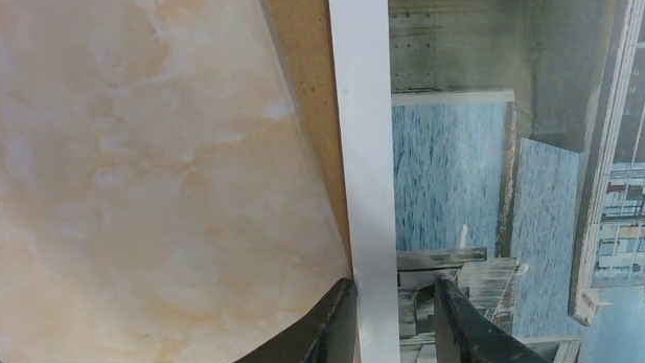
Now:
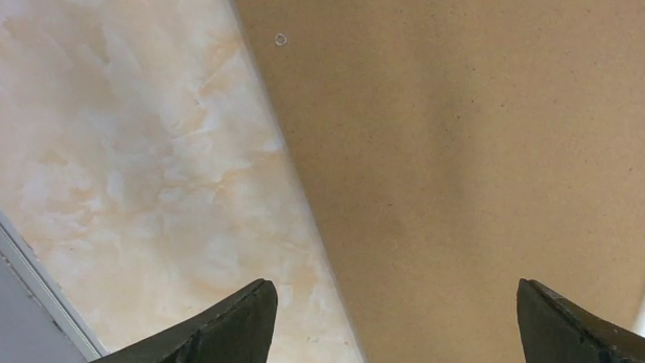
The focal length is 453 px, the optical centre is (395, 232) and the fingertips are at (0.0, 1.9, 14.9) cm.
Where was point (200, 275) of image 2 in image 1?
[163, 295]
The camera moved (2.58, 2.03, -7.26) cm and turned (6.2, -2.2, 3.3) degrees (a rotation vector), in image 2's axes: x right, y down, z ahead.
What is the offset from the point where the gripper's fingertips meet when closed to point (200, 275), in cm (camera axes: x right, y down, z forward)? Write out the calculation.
In image 1: (163, 295)
Lens distortion: small
With the camera's turn undone = (163, 295) rotated by (-6.2, 2.2, -3.3) degrees = (185, 357)
Parallax in y = 357 - 275 = 82 px
Pixels from centre = 357 - 232 = 125 px
Depth = (focal length · move down - pixels from centre · move ahead) / parallax = (453 · 2.03 - 125 · (-7.26)) / 82 = (919.59 - (-907.5)) / 82 = 1827.09 / 82 = 22.3 cm
Right of the camera = (x - centre x) · depth / focal length = (200 - 395) · 22.3 / 453 = -9.6 cm
Down from the camera = (y - centre y) · depth / focal length = (275 - 232) · 22.3 / 453 = 2.1 cm
From the fingertips = (right, down, depth) - fingertips = (-9.6, 2.1, 22.3) - (0.0, 1.9, 14.9) = (-9.6, 0.2, 7.4) cm
Between the fingers? no
